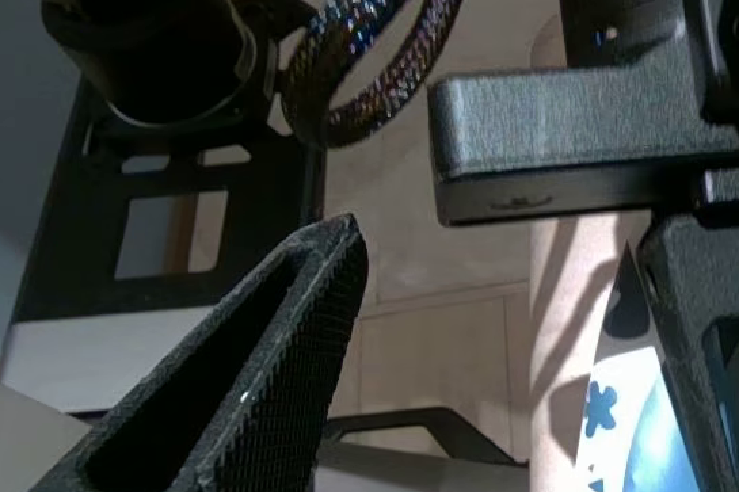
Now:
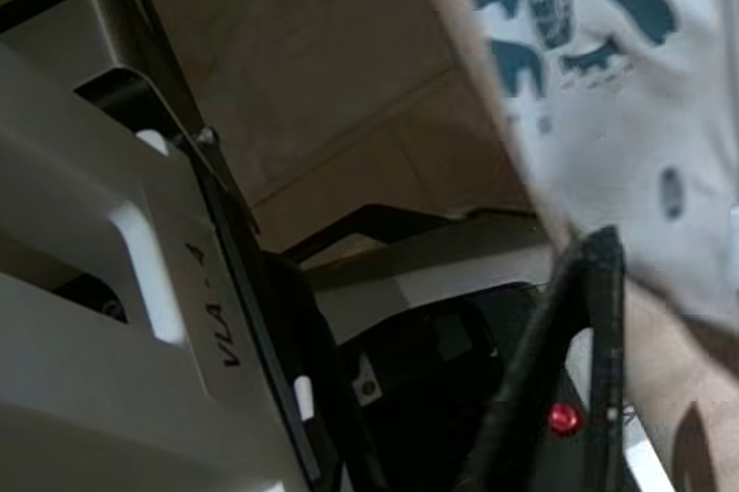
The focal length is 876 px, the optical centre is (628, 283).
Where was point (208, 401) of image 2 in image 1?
out of view
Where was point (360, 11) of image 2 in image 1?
hidden
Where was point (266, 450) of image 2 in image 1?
out of view
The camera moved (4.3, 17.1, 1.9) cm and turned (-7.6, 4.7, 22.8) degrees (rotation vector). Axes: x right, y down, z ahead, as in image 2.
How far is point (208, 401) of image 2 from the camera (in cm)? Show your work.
Match in image 1: out of view, so can't triangulate
Depth ~ 30.2 cm
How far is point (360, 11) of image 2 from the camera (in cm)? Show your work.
Match in image 1: hidden, so can't triangulate
Depth ~ 128.8 cm
